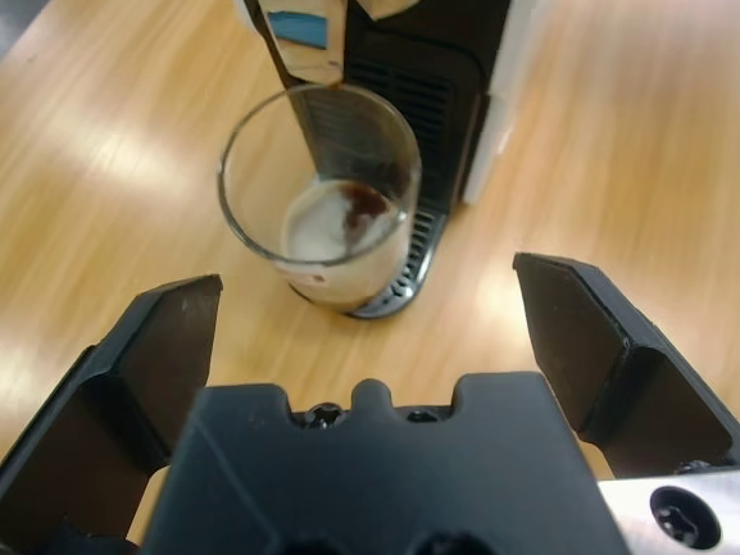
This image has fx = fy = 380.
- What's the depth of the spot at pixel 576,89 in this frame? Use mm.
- It's roughly 265 millimetres from the lens.
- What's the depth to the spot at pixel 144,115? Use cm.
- 29.2 centimetres.
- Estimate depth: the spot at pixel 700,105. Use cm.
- Somewhere near 25.3 centimetres.
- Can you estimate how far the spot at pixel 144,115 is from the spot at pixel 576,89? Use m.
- 0.310 metres
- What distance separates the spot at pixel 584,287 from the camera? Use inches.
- The spot at pixel 584,287 sits about 3.4 inches away.
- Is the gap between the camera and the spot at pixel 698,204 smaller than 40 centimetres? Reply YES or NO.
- YES
